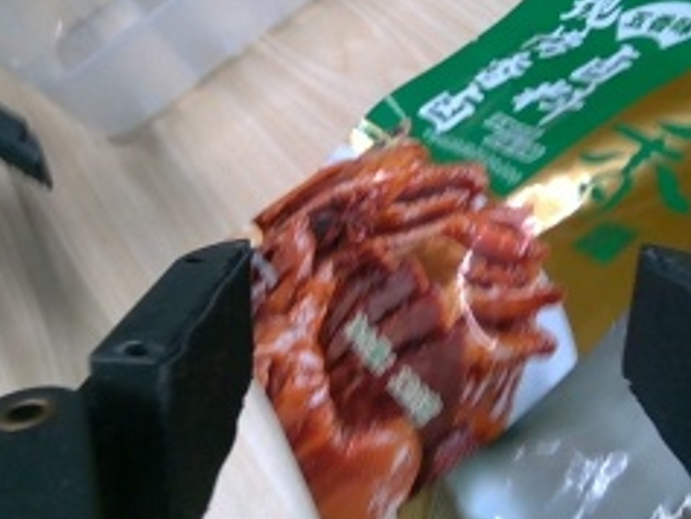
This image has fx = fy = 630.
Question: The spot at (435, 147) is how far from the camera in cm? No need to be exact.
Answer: 24 cm.

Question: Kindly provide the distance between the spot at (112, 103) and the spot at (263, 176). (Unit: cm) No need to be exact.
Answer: 9 cm.

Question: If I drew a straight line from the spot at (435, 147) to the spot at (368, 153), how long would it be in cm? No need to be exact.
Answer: 3 cm.

